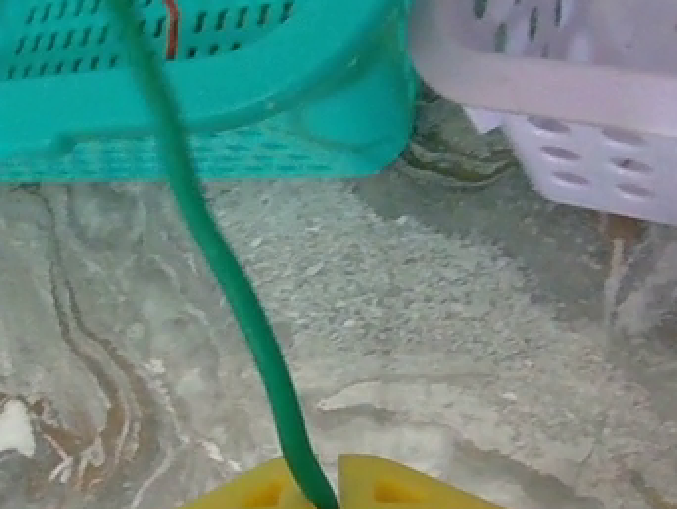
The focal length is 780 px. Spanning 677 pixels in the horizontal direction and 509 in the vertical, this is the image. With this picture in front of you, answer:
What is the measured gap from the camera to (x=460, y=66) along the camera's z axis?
0.444 feet

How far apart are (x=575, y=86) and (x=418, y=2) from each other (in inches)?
1.37

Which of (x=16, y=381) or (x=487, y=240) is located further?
(x=16, y=381)

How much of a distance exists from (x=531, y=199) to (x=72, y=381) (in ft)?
0.503

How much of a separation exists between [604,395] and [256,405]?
9.3 centimetres

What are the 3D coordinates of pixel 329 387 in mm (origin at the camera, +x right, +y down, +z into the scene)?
(-3, 36, 214)

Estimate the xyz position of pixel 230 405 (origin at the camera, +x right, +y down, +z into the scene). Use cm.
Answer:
(-3.1, 4.3, 22.4)

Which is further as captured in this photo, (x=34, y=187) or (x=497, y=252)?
(x=34, y=187)

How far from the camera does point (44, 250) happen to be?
0.895ft

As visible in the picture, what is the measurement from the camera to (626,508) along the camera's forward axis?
0.177 meters

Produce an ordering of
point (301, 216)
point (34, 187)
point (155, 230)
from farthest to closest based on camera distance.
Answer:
point (34, 187), point (155, 230), point (301, 216)

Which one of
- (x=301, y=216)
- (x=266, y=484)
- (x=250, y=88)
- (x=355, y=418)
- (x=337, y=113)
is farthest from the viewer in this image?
(x=301, y=216)

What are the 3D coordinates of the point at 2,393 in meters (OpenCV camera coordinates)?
(-0.112, 0.046, 0.258)

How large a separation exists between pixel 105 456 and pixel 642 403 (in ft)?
0.499

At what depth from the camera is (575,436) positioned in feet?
0.611

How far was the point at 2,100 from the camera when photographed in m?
0.145

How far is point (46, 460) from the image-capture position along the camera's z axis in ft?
0.795

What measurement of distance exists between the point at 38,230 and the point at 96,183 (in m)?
0.028

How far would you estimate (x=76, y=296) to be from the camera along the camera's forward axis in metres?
0.260

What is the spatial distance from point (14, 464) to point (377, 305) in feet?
0.422

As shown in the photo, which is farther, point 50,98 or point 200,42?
point 200,42

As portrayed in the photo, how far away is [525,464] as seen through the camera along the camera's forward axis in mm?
188

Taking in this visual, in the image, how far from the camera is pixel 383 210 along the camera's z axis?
226 mm
